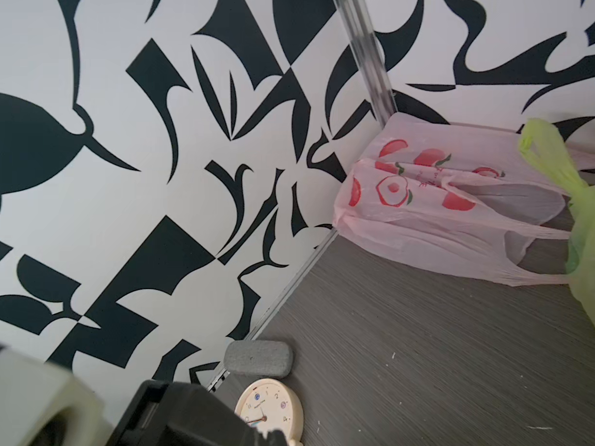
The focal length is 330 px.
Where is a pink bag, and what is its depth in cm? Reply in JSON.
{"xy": [444, 203], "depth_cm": 55.2}
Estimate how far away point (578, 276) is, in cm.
34.6
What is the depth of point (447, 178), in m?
0.56
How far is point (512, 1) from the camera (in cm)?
42.0
